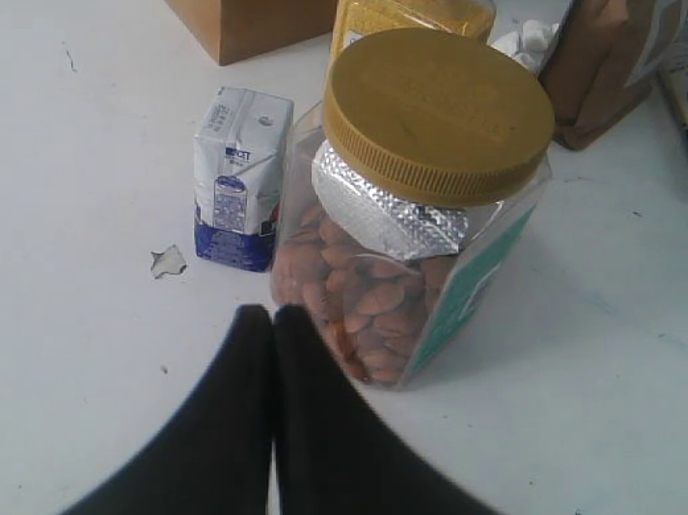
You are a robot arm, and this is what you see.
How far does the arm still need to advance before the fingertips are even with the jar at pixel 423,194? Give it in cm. 12.6 cm.
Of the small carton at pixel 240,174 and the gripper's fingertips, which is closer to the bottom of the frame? The gripper's fingertips.
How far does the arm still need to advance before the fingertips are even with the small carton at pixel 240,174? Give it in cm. 20.6 cm.
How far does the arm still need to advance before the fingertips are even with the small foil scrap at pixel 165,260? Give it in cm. 24.2 cm.
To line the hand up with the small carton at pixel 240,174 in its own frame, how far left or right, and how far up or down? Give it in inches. Left: 0.5 in, down: 1.6 in.
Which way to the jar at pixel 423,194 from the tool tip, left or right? Right.
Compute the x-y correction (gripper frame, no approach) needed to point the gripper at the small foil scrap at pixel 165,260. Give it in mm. Left: 60 mm, down: 108 mm.
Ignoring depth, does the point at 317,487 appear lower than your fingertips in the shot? Yes.
